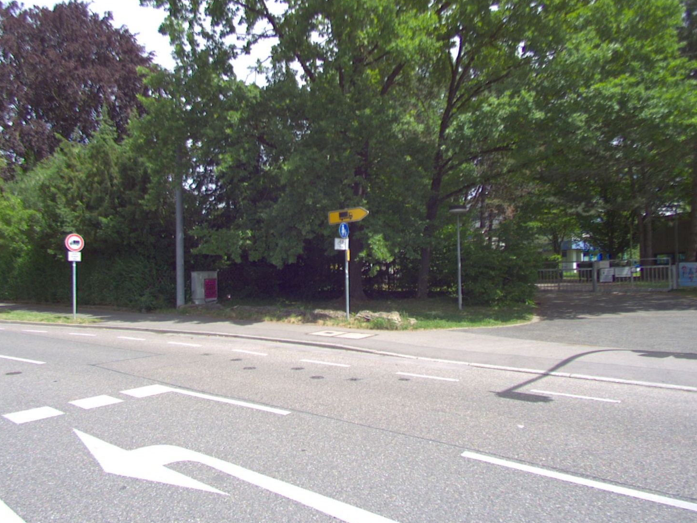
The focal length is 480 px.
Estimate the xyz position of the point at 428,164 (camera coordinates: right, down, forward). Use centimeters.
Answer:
(268, -320, 1655)

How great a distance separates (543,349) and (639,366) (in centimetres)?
189

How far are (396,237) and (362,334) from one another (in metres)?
4.67

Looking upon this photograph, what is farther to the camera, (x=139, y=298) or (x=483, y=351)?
(x=139, y=298)

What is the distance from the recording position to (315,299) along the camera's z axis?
71.1ft

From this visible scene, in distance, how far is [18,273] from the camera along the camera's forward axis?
78.4 feet

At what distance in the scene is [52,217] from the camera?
67.0 ft

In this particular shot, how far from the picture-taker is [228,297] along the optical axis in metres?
20.5

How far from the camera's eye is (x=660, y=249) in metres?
40.5

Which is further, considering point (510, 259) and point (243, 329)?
point (510, 259)

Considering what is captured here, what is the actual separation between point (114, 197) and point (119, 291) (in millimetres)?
3705

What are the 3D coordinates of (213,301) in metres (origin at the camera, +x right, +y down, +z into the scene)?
(-5.62, 1.63, 19.43)

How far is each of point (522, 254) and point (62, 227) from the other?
1862 centimetres

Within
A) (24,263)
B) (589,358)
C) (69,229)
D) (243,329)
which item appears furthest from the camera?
(24,263)

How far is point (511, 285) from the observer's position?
18.6m

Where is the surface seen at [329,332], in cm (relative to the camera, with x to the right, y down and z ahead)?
(-50, 175, 1222)

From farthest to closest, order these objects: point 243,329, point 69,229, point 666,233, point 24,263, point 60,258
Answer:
point 666,233, point 24,263, point 60,258, point 69,229, point 243,329

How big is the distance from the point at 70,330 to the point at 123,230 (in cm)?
444

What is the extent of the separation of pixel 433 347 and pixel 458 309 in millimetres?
7970

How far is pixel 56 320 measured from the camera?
15.8 metres

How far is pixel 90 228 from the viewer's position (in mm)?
17965

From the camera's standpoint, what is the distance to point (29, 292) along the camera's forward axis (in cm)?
2334

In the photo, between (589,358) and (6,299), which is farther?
(6,299)
